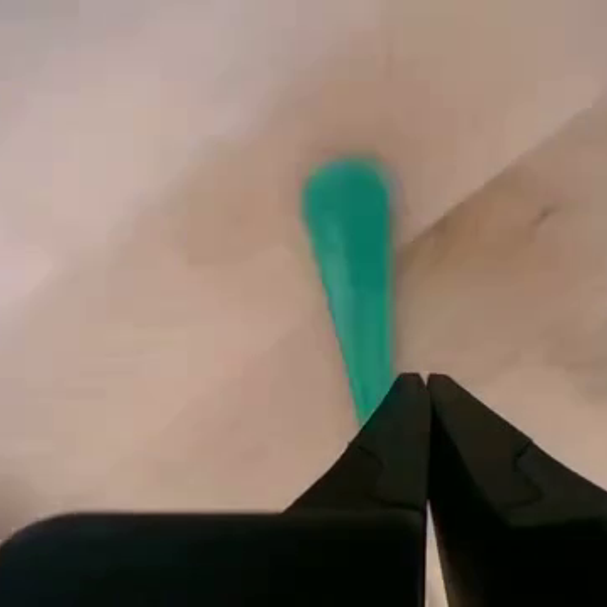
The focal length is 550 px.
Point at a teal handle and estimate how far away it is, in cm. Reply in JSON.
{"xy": [348, 188], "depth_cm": 13.4}
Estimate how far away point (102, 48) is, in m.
0.121
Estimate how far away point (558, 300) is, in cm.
14.9
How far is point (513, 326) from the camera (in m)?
0.151
